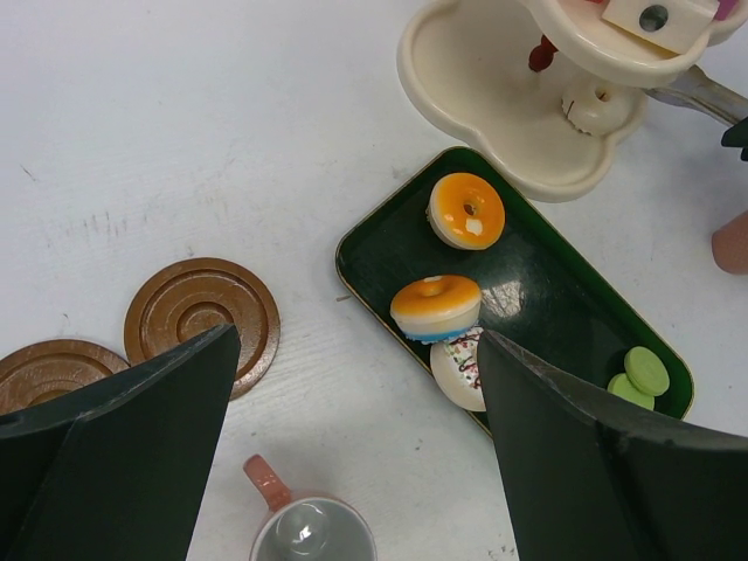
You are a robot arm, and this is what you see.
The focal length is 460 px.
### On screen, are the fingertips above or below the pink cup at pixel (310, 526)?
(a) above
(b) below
a

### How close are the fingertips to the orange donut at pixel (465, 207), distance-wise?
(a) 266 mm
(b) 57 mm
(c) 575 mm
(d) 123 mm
a

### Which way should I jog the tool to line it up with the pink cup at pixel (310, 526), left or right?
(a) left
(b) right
a

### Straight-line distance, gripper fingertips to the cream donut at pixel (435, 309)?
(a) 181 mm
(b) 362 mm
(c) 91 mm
a

